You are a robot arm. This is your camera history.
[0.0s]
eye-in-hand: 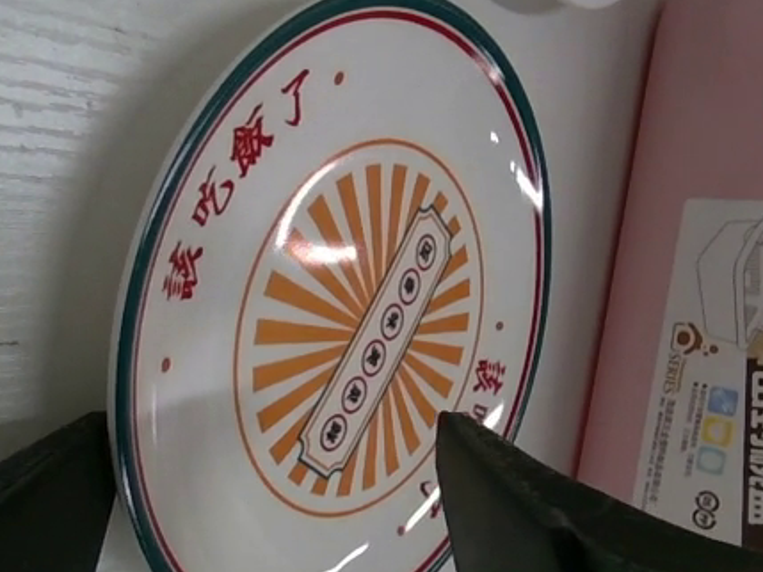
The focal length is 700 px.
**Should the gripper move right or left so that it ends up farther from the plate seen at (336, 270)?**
Left.

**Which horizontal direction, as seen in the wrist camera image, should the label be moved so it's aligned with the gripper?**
Left.

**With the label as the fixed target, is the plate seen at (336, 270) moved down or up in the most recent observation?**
Down.

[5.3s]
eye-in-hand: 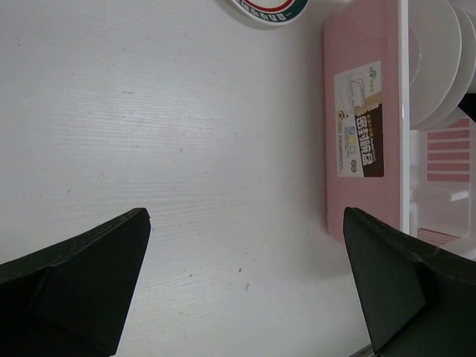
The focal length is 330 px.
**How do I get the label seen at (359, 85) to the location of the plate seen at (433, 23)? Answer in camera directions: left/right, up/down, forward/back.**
Right 7.3cm; up 6.0cm; back 5.5cm.

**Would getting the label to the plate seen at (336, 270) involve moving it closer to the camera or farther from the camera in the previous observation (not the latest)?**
Closer.

